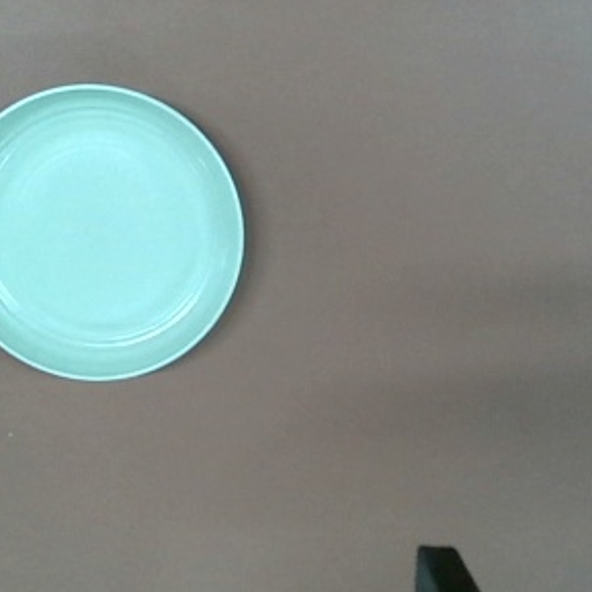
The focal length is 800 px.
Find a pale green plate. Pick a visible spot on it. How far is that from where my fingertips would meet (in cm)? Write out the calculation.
Where the fingertips would meet: pixel (190, 564), depth ≈ 16.4 cm
Pale green plate: pixel (97, 234), depth ≈ 54.4 cm
Forward = object depth - fingertip depth = 54.4 - 16.4 = 38.0 cm
Right of the fingertips ≈ -8.9 cm
Down from the fingertips ≈ -8.8 cm
Total distance = √(forward² + right² + down²) = √(38.0² + (-8.9)² + (-8.8)²) = 40.0 cm
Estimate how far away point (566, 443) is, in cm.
58.6
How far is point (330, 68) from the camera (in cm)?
53.0
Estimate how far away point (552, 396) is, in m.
0.579
